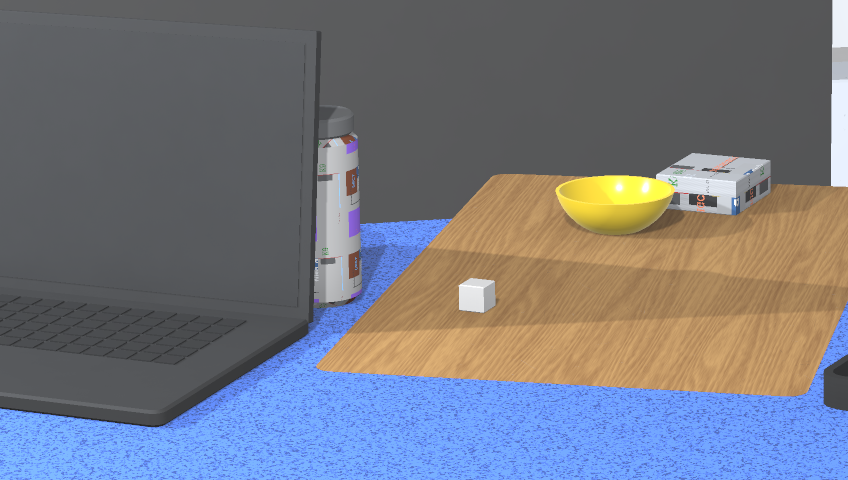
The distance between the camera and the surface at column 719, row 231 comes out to 260 cm.
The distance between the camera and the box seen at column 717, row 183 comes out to 264 cm.
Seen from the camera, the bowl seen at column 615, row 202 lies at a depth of 265 cm.
